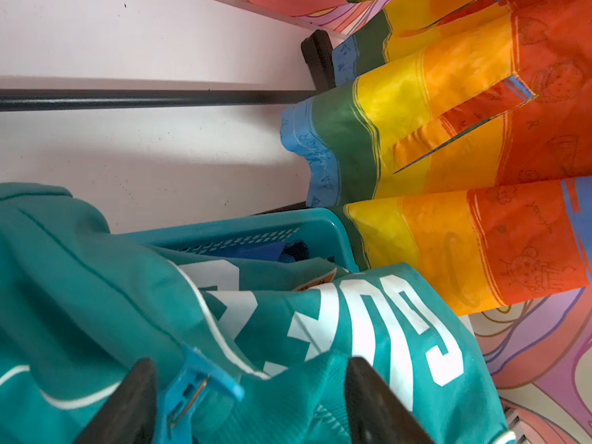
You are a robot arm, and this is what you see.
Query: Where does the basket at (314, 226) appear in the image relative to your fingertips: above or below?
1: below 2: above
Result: 2: above
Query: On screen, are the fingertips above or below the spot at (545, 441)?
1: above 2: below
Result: 1: above
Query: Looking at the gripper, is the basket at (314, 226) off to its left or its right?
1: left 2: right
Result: 2: right
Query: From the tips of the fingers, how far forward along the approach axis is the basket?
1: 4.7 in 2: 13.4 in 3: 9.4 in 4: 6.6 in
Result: 3: 9.4 in
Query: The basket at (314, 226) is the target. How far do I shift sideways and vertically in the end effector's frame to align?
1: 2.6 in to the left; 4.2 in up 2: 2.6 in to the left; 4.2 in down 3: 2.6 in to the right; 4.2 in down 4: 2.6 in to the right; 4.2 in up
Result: 3: 2.6 in to the right; 4.2 in down
